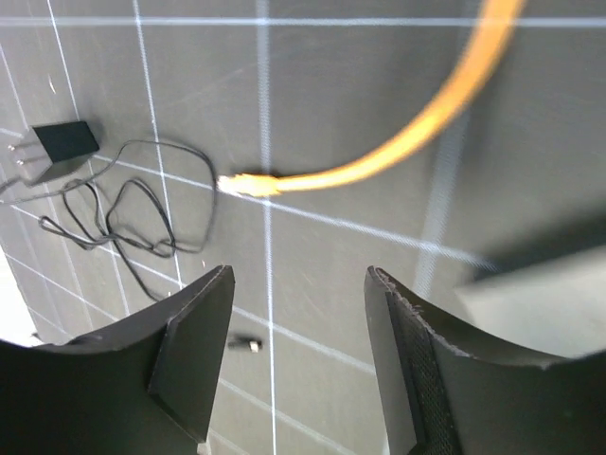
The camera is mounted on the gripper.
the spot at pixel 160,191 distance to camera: 12.1 inches.
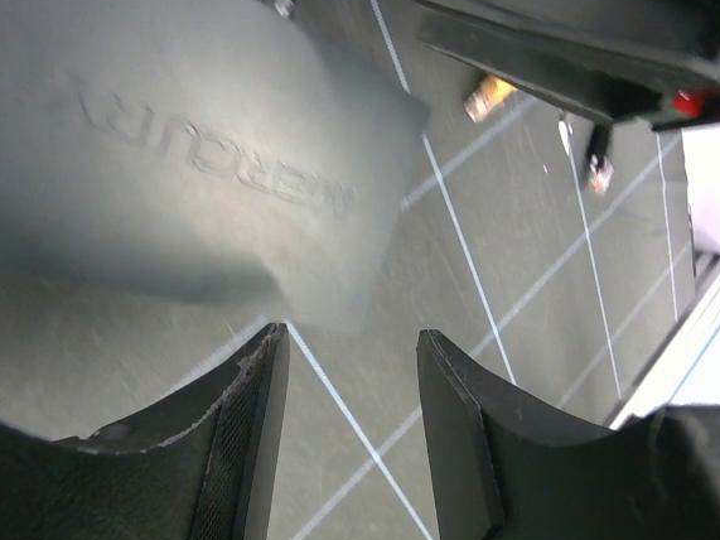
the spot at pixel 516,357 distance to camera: 12.6 inches.
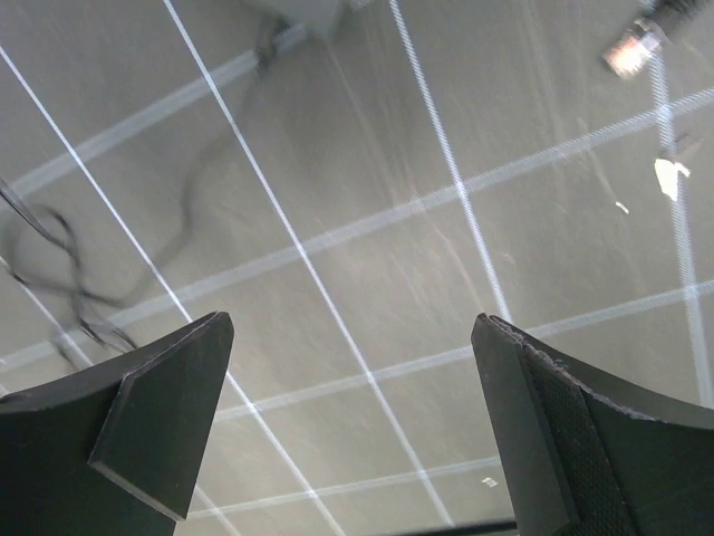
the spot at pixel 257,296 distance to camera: 11.7 inches.
